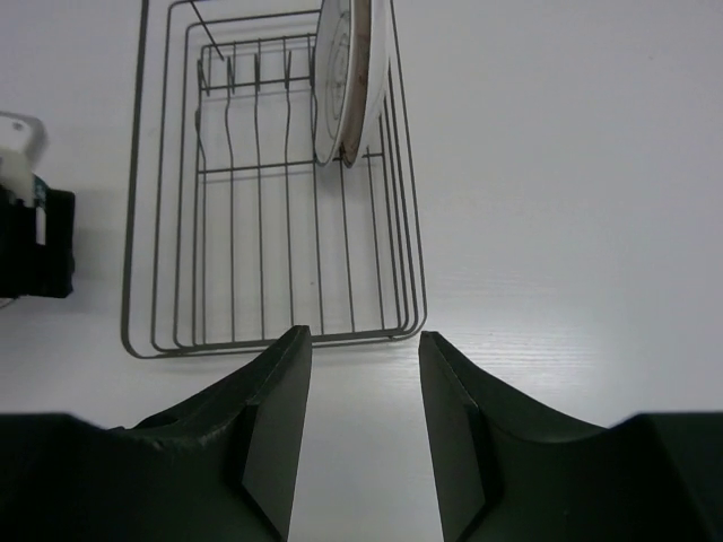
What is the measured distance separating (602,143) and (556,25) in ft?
0.551

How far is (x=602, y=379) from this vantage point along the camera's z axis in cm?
43.1

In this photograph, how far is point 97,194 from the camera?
51.4 centimetres

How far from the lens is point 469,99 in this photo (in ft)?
1.698

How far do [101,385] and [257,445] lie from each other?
0.467 m

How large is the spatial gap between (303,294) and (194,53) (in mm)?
349

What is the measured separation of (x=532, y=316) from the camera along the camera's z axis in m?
0.450

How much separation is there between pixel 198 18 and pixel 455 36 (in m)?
0.331

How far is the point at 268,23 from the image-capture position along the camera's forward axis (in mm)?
557

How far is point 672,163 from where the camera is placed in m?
0.484

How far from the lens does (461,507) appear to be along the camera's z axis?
0.261 ft

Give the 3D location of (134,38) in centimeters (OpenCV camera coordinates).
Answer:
(-30.4, -30.8, 56.9)

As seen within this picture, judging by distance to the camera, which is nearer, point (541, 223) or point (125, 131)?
point (541, 223)

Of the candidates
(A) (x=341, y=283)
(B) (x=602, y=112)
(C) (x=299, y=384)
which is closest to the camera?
(C) (x=299, y=384)

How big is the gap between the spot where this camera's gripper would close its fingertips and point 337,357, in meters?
0.310

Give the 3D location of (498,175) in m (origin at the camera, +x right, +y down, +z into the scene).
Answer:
(0.143, -0.112, 0.491)

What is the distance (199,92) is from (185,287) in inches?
9.54

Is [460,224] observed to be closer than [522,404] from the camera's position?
No

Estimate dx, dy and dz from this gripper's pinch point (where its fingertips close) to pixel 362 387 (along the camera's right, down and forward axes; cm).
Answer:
(-0.5, 8.9, 29.4)

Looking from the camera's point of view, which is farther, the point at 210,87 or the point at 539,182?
the point at 210,87

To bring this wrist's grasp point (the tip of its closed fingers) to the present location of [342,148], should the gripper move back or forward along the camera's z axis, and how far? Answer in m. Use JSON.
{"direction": "forward", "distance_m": 0.260}

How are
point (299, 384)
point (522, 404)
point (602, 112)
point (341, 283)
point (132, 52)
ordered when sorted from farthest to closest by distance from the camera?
point (132, 52) > point (602, 112) > point (341, 283) > point (299, 384) > point (522, 404)

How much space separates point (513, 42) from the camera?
1.756 feet

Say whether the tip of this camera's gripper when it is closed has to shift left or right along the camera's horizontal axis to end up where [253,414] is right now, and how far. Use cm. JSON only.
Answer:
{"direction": "left", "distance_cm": 1.8}

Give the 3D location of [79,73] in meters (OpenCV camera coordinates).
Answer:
(-0.370, -0.258, 0.560)

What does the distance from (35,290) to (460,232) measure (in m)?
0.408

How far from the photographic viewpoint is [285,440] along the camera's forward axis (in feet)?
0.350
